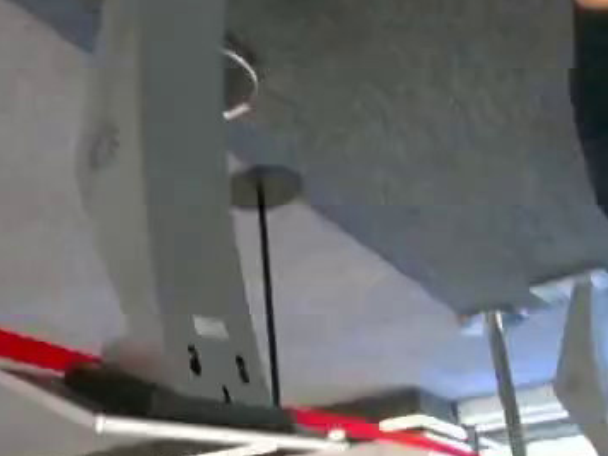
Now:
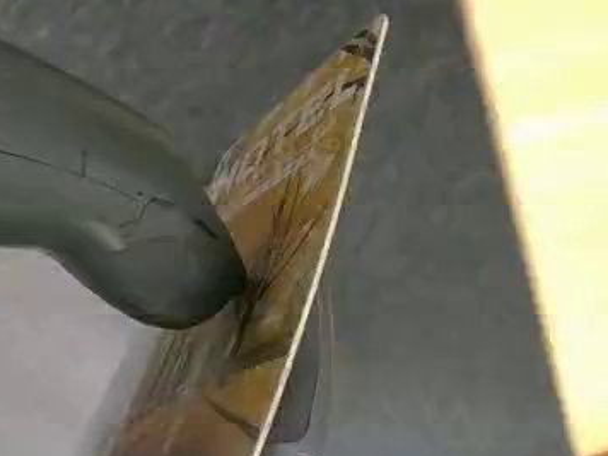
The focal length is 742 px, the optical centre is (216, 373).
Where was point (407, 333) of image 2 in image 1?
out of view
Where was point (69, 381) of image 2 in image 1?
[58, 171]
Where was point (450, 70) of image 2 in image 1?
out of view
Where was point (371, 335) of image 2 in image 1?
[348, 11]
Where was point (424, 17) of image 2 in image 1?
out of view
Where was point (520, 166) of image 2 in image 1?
out of view
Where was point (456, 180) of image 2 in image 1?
out of view
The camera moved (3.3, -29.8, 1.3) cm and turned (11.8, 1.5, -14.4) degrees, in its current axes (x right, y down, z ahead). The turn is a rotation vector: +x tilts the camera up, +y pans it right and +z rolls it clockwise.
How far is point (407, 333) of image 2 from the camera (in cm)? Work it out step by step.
In image 1: out of view, so can't triangulate
Depth by eye ≈ 185.9 cm
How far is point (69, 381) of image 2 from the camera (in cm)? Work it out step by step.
In image 1: (58, 171)
Lens distortion: small
With the camera's turn undone = (58, 171) rotated by (-11.8, -1.5, 14.4) degrees = (79, 293)
Shift in y = 293 - 381 = -88 px
Pixels from centre = 293 - 373 = -80 px
Depth = (focal length · move down - pixels from centre · move ahead) / shift = (742 · (-29.8) - (-80) · 1.3) / (-88) = (-22111.6 - (-104)) / (-88) = -22007.6 / (-88) = 250.1 cm
